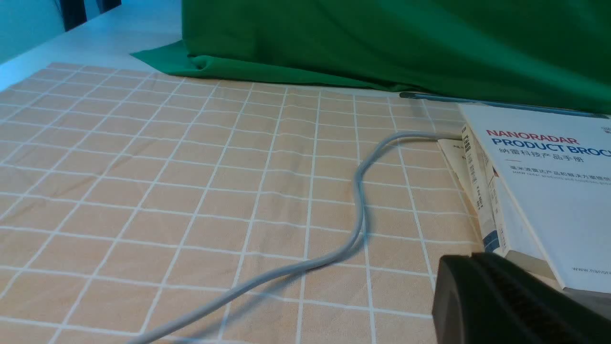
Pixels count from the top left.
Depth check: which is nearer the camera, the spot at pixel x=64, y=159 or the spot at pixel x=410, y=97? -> The spot at pixel x=64, y=159
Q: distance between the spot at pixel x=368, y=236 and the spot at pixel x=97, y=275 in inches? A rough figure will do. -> 7 in
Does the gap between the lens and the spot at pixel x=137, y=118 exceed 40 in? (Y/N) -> N
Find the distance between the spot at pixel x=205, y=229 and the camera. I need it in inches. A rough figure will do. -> 12 in
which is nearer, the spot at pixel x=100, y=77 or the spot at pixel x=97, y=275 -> The spot at pixel x=97, y=275
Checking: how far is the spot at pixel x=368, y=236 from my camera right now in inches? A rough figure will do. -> 13 in
